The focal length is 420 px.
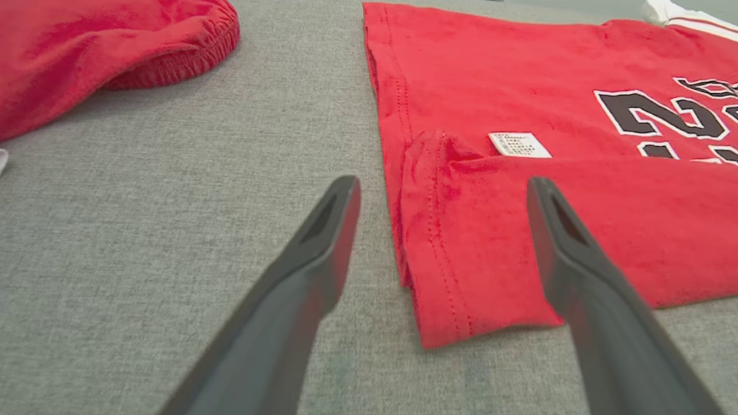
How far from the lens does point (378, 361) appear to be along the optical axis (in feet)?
0.506

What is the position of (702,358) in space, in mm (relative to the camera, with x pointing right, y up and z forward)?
(132, -61, 152)

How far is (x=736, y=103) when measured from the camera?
250 millimetres

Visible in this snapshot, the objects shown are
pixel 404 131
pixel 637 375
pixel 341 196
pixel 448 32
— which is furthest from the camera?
pixel 448 32

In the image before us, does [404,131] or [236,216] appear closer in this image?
[236,216]

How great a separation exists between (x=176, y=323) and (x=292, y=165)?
82mm

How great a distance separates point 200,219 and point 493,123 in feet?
0.512

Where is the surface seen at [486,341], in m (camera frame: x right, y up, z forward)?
(0.044, -0.050, 0.157)

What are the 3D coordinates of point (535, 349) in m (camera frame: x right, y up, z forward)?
(0.063, -0.054, 0.155)

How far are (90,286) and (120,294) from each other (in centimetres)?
1.2

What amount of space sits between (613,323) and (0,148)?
0.261m

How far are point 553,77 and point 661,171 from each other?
0.350 feet

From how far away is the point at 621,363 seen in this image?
0.061m

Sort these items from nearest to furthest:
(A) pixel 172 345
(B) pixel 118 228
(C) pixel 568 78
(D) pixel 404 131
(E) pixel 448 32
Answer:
1. (A) pixel 172 345
2. (B) pixel 118 228
3. (D) pixel 404 131
4. (C) pixel 568 78
5. (E) pixel 448 32

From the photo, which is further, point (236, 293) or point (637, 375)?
point (236, 293)

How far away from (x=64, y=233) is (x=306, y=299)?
0.498 ft

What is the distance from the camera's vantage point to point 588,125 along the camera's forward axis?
223mm

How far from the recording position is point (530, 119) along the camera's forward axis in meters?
0.231

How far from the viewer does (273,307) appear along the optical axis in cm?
7.5

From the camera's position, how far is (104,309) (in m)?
0.165

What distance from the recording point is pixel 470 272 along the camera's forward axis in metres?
0.163

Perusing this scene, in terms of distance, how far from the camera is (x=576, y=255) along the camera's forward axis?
0.075 m
